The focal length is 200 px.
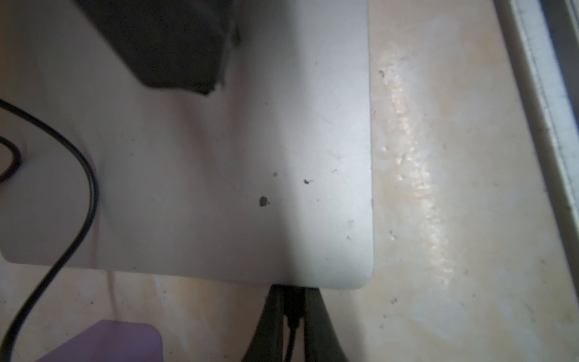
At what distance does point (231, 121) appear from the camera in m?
0.09

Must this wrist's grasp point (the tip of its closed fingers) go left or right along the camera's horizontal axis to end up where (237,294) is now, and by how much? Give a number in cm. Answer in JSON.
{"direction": "left", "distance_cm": 2.8}

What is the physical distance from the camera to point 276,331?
6.7 cm

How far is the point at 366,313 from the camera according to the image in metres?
0.09

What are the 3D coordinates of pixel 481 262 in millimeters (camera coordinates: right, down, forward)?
(77, 32, 83)

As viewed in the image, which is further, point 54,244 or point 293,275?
point 54,244

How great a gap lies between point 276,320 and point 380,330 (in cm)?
5.2

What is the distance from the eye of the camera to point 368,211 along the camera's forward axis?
0.271 ft

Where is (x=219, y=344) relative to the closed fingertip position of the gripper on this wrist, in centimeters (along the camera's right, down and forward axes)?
(-3.8, 3.0, 1.0)

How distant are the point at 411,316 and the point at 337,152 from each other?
74mm

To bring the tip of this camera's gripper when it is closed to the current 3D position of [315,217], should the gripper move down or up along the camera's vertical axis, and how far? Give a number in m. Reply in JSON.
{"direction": "up", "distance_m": 0.035}

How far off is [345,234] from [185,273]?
0.08 m

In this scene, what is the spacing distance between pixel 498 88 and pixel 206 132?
0.12 metres

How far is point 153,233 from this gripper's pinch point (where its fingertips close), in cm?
7.4

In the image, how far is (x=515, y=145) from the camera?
8.0cm

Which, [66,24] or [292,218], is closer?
[292,218]

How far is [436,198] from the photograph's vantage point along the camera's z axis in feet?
0.28

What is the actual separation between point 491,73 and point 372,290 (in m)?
0.10

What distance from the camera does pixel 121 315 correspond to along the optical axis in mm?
117

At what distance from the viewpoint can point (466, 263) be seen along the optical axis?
84 mm

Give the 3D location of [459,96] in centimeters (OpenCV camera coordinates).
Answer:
(6.9, -3.2, 8.4)

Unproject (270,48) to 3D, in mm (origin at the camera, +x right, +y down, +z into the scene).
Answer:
(-9, -54, 89)

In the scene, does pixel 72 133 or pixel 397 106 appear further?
pixel 72 133

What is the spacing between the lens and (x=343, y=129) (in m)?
0.08

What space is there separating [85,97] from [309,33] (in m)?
0.12
